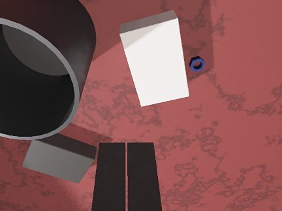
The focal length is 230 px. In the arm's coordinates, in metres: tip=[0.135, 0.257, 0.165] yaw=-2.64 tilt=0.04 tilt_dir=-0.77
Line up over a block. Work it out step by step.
Block: at (155, 57)
Going straight down, the gripper lands at: (127, 54)
Error right in the image ~ 0.024 m
Error up in the image ~ 0.008 m
Image right, in the arm's axes = (cos(yaw), sin(yaw)) = (cos(-2.64), sin(-2.64)) = (-0.877, -0.481)
Image up, in the arm's axes = (-sin(yaw), cos(yaw)) = (0.481, -0.877)
Move = error right * image right + error up * image up = 0.024 * (-0.877, -0.481) + 0.008 * (0.481, -0.877) = (-0.017, -0.019) m
Target = tip + move = (0.135, 0.257) + (-0.017, -0.019) = (0.118, 0.238) m
Distance to move = sqrt((-0.017)**2 + (-0.019)**2) = 0.025 m
Lined up to begin with (within 0.02 m)? 0.025 >= 0.02, so no
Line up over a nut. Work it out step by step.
Nut: at (198, 67)
Going straight down, the gripper lands at: (127, 54)
Error right in the image ~ 0.070 m
Error up in the image ~ -0.011 m
Image right, in the arm's axes = (cos(yaw), sin(yaw)) = (cos(-2.64), sin(-2.64)) = (-0.877, -0.481)
Image up, in the arm's axes = (-sin(yaw), cos(yaw)) = (0.481, -0.877)
Move = error right * image right + error up * image up = 0.070 * (-0.877, -0.481) + (-0.011) * (0.481, -0.877) = (-0.067, -0.024) m
Target = tip + move = (0.135, 0.257) + (-0.067, -0.024) = (0.068, 0.233) m
Distance to move = sqrt((-0.067)**2 + (-0.024)**2) = 0.071 m
Lined up to begin with (within 0.02 m)? 0.071 >= 0.02, so no
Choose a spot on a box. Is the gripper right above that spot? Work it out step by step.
Box: at (60, 157)
Going straight down, the gripper lands at: (127, 54)
Error right in the image ~ -0.082 m
Error up in the image ~ -0.124 m
Image right, in the arm's axes = (cos(yaw), sin(yaw)) = (cos(-2.64), sin(-2.64)) = (-0.877, -0.481)
Image up, in the arm's axes = (-sin(yaw), cos(yaw)) = (0.481, -0.877)
Move = error right * image right + error up * image up = -0.082 * (-0.877, -0.481) + (-0.124) * (0.481, -0.877) = (0.012, 0.148) m
Target = tip + move = (0.135, 0.257) + (0.012, 0.148) = (0.147, 0.405) m
Distance to move = sqrt(0.012**2 + 0.148**2) = 0.148 m
Lined up (within 0.02 m)? 0.148 >= 0.02, so no
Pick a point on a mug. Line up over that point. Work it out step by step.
Mug: at (14, 63)
Going straight down, the gripper lands at: (127, 54)
Error right in the image ~ -0.107 m
Error up in the image ~ -0.003 m
Image right, in the arm's axes = (cos(yaw), sin(yaw)) = (cos(-2.64), sin(-2.64)) = (-0.877, -0.481)
Image up, in the arm's axes = (-sin(yaw), cos(yaw)) = (0.481, -0.877)
Move = error right * image right + error up * image up = -0.107 * (-0.877, -0.481) + (-0.003) * (0.481, -0.877) = (0.092, 0.054) m
Target = tip + move = (0.135, 0.257) + (0.092, 0.054) = (0.227, 0.311) m
Distance to move = sqrt(0.092**2 + 0.054**2) = 0.107 m
Lined up to begin with (within 0.02 m)? 0.107 >= 0.02, so no
